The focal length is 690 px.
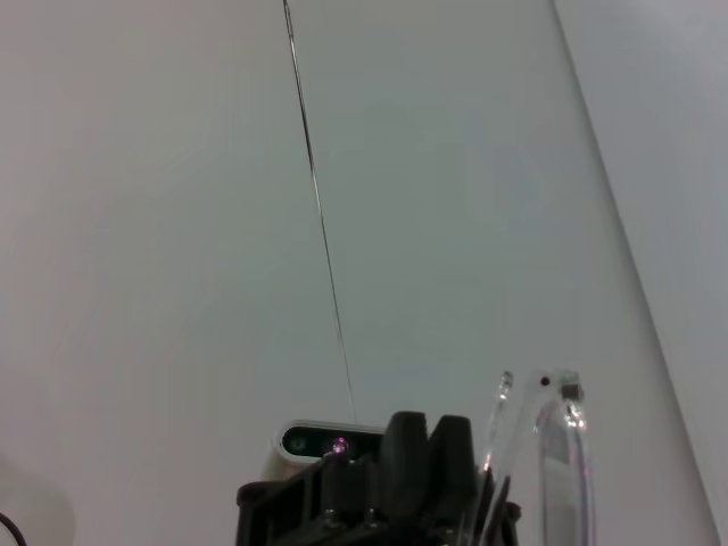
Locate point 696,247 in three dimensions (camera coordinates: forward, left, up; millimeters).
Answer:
(691, -323, 27)

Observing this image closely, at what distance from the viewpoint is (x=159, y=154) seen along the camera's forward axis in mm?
826

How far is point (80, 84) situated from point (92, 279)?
0.24 m

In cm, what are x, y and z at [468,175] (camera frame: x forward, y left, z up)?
(85.8, -12.0, 12.3)

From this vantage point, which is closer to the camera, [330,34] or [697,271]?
[697,271]

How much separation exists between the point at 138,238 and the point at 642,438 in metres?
0.61

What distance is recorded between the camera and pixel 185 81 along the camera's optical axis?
852 mm

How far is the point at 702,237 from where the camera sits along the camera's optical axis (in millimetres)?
678

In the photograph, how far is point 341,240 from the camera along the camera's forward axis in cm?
82.1

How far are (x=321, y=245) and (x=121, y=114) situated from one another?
289mm

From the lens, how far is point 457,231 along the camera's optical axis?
0.84 m

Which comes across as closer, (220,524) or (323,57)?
(220,524)

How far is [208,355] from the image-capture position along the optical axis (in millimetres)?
768

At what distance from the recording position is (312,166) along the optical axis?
83.9 centimetres

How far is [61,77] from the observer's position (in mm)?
839

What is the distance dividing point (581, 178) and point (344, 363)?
38.1cm
